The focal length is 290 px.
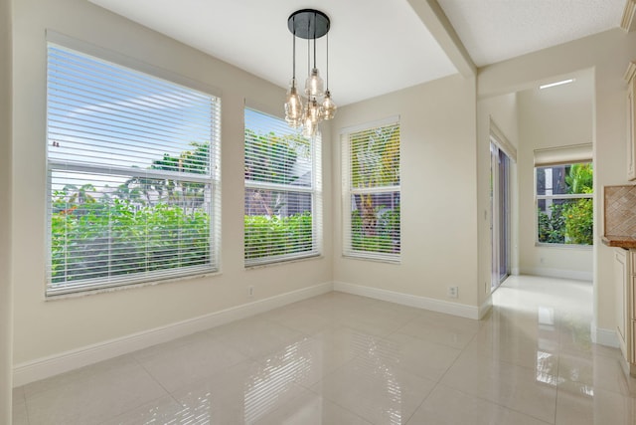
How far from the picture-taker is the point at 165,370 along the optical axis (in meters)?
2.19

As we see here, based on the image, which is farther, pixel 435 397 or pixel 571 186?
pixel 571 186

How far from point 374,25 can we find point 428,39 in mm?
578

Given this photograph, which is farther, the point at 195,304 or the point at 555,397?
the point at 195,304

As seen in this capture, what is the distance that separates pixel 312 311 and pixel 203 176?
199 cm

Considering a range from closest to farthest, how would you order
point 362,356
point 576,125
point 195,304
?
1. point 362,356
2. point 195,304
3. point 576,125

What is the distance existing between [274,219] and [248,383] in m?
2.05

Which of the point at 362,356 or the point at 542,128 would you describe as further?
the point at 542,128

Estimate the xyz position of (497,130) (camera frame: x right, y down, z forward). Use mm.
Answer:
(2626, -1193, 4312)

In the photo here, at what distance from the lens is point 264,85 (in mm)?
3588

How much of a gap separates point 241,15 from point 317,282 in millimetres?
3306

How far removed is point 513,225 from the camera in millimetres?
5719

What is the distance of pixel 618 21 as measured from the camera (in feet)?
8.23

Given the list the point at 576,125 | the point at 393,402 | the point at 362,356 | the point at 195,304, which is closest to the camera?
the point at 393,402

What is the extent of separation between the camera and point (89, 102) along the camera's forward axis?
7.53 feet

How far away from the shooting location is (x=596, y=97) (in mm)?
2676

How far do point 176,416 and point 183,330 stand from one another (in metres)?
1.22

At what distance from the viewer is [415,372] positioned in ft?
7.09

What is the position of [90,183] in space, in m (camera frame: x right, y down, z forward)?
(-1.78, -0.23, 2.31)

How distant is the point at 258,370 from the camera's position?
220 cm

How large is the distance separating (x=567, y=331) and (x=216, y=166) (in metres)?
3.92

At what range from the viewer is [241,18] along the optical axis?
2473 mm

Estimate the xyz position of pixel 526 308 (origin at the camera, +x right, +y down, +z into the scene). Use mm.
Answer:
(2596, 1189, 3672)
